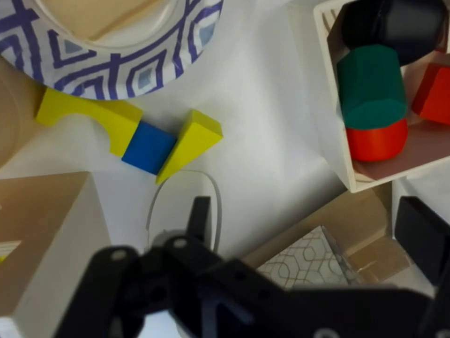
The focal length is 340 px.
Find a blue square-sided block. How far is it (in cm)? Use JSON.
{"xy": [149, 148], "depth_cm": 25.6}
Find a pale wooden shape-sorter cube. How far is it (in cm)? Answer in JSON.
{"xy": [43, 230], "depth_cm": 20.6}
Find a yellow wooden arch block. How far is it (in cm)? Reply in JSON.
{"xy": [111, 114], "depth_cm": 23.0}
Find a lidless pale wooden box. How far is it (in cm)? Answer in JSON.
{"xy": [441, 158], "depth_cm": 24.8}
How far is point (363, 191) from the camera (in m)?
0.295
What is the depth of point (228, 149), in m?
0.291
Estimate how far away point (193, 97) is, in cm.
26.6
